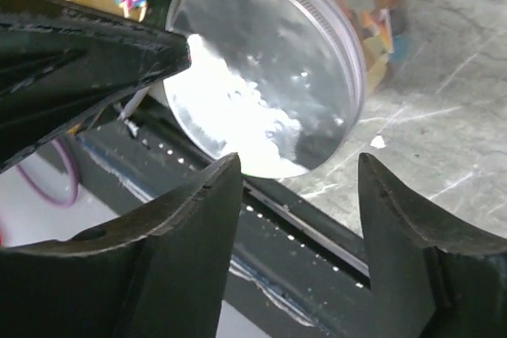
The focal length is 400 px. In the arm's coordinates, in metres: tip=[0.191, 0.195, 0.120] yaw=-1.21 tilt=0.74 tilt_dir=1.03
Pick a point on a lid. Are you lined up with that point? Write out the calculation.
Lid: pixel (269, 91)
Spot straight below the gripper: (309, 155)
Gap right in the image ≈ -0.015 m
Gap up in the image ≈ 0.024 m
Image right, in the arm's axes = (cos(yaw), sin(yaw)) = (cos(-1.21), sin(-1.21)) = (0.353, -0.936)
Image up, in the arm's axes = (-sin(yaw), cos(yaw)) = (0.936, 0.353)
Move = gap right × image right + gap up × image up = -0.015 × (0.353, -0.936) + 0.024 × (0.936, 0.353) = (0.017, 0.023) m
New position = tip + move = (0.191, 0.195) + (0.017, 0.023) = (0.208, 0.218) m
Length of the move = √(0.017² + 0.023²) = 0.029 m
Lined up (within 0.02 m)? 0.029 ≥ 0.02, so no
